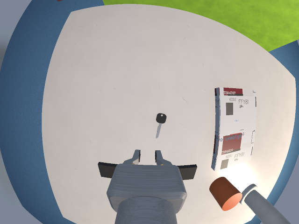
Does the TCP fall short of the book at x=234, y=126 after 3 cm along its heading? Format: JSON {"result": true}
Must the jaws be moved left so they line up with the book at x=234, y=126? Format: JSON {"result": false}
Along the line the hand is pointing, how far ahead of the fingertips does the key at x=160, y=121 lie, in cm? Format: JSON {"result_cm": 6.2}
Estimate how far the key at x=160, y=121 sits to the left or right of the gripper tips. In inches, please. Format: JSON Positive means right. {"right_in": 1.0}
